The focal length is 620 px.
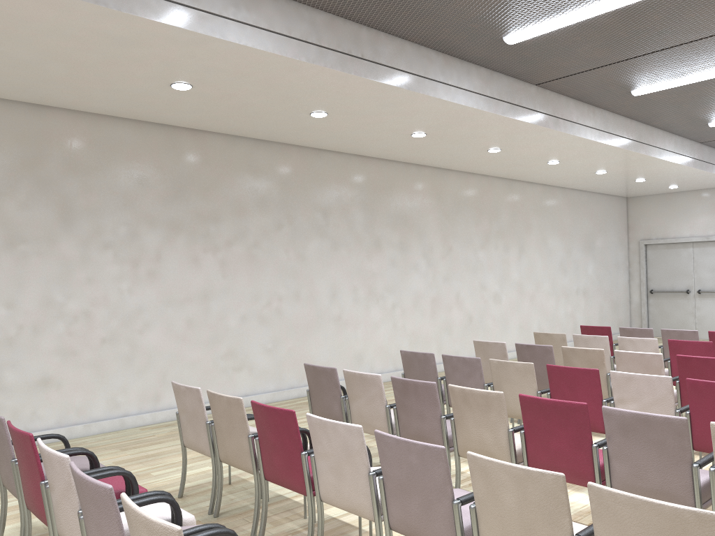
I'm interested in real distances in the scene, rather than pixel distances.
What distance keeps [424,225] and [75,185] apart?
18.4 ft

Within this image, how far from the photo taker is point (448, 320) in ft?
35.5

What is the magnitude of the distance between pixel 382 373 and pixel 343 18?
5.64 m

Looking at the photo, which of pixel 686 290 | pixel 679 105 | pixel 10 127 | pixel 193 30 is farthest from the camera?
pixel 686 290

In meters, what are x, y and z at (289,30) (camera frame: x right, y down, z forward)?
(-0.57, -2.01, 5.22)

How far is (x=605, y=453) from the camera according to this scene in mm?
3475

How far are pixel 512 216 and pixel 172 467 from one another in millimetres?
8669

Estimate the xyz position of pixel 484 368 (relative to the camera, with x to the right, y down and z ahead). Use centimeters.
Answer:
(145, 115, 707)

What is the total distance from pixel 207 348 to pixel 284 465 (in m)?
4.28

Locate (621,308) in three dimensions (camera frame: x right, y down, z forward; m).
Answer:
(6.49, 0.97, 15.24)

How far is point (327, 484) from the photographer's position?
3380 mm

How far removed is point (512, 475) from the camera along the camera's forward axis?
242 centimetres

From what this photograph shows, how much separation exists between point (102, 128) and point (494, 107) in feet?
14.5

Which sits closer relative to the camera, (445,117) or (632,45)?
(632,45)

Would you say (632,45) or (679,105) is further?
(679,105)

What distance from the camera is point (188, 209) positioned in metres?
7.55

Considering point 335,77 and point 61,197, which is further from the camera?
point 61,197

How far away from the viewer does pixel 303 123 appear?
7.45 m

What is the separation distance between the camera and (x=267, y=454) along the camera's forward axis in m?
3.77

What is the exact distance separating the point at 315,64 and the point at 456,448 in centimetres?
339

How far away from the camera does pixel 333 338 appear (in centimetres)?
904

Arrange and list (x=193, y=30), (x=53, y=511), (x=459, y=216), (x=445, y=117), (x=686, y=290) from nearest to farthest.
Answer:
1. (x=53, y=511)
2. (x=193, y=30)
3. (x=445, y=117)
4. (x=459, y=216)
5. (x=686, y=290)

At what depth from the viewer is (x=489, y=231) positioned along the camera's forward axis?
460 inches
